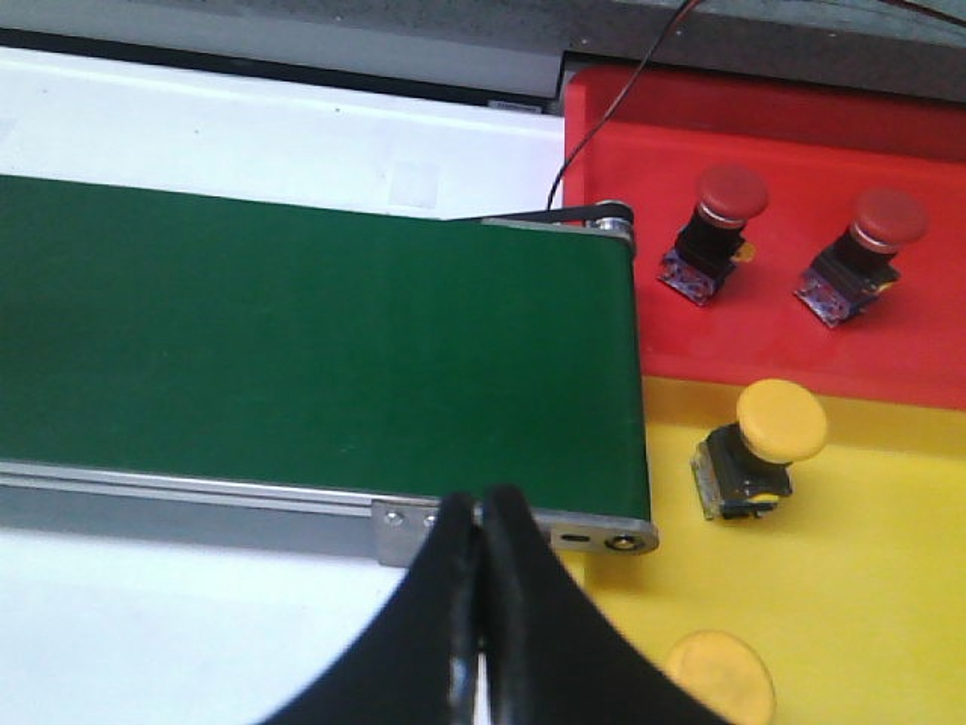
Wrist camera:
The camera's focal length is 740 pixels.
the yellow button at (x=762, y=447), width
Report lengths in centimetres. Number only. 3.6
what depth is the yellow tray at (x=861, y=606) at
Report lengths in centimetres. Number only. 34.3
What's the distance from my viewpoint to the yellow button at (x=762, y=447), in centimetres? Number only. 30.6
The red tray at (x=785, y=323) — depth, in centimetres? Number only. 43.6
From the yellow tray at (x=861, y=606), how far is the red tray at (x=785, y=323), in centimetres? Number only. 16.1
